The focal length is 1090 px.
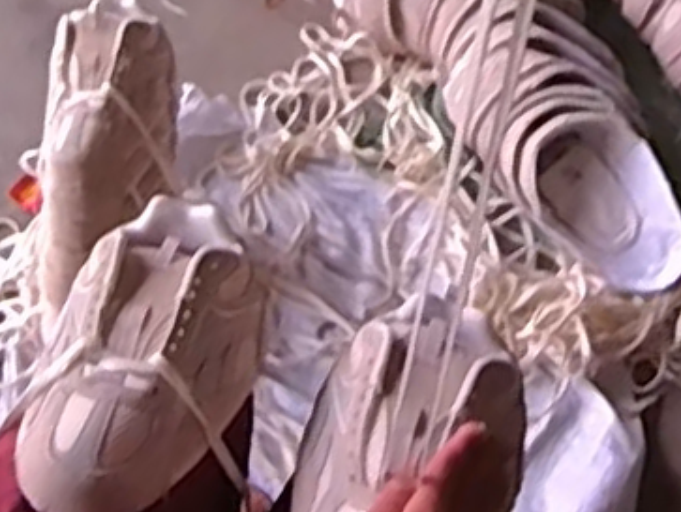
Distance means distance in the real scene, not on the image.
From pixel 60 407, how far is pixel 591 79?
961 mm

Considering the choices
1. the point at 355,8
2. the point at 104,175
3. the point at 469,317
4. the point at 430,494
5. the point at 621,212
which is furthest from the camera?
the point at 355,8

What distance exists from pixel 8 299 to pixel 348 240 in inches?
16.85

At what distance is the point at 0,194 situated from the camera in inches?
53.32

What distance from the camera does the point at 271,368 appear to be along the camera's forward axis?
4.126 feet

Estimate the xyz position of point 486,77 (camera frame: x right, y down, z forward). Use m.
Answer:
(0.191, -0.234, 1.434)

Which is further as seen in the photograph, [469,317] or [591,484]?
[591,484]

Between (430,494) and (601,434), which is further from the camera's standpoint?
(601,434)

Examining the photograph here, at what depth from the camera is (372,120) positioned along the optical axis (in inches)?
60.03

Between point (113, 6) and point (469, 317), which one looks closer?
point (469, 317)

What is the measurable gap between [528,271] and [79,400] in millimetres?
781

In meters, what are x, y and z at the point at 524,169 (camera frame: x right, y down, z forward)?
(0.232, -0.110, 1.396)

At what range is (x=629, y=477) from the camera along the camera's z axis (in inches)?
47.58

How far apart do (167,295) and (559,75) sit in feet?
2.808

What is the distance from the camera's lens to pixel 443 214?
4.669 feet

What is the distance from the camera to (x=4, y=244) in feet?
4.290

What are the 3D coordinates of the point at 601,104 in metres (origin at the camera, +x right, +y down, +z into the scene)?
(0.336, -0.197, 1.425)

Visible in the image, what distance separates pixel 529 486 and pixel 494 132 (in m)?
0.456

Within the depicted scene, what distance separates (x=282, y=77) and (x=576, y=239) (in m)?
0.471

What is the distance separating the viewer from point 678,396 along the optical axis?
133.6 cm

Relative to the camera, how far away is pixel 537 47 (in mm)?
1450

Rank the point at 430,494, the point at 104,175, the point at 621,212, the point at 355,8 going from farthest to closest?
the point at 355,8, the point at 621,212, the point at 104,175, the point at 430,494

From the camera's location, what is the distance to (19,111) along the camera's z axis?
144.2 cm
